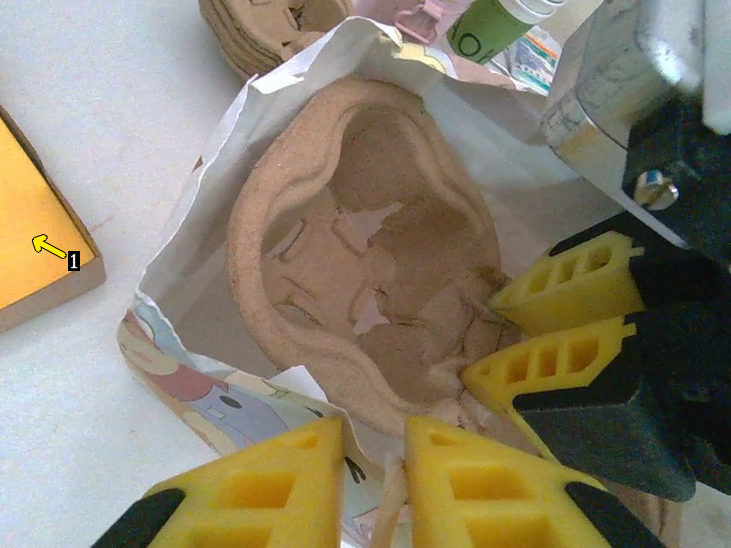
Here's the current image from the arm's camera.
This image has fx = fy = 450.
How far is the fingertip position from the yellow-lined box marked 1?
11.0in
